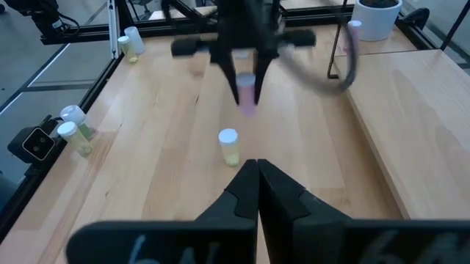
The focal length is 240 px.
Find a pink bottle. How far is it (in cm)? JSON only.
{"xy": [245, 78], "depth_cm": 32.5}
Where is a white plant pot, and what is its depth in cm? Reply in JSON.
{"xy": [377, 18], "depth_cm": 53.1}
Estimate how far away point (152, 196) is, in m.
0.35
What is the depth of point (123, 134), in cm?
44.1
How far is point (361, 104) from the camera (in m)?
0.37
